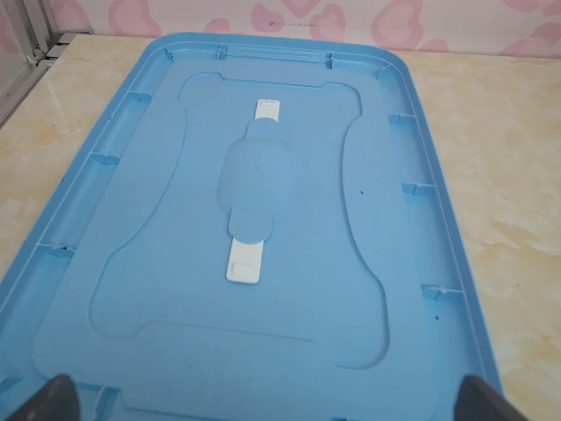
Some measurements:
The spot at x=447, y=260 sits 23.9 centimetres from the camera.
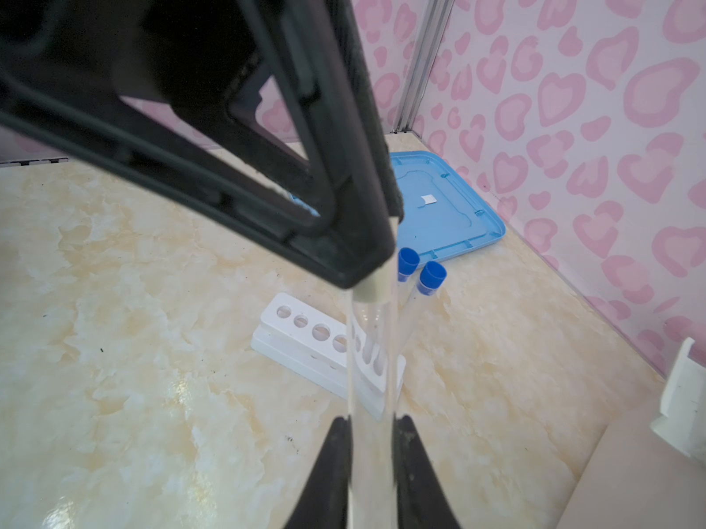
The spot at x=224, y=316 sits 32.7 centimetres from the camera.
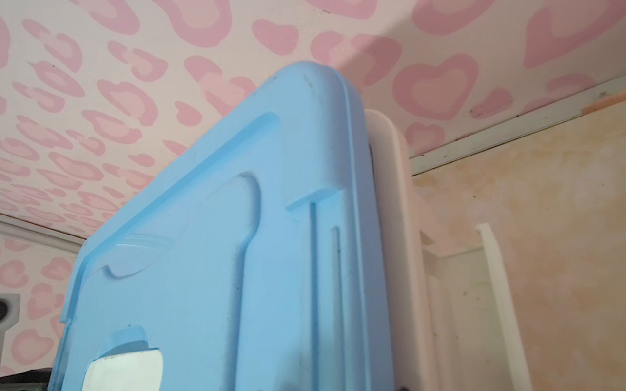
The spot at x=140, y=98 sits 37.5 centimetres from the camera.
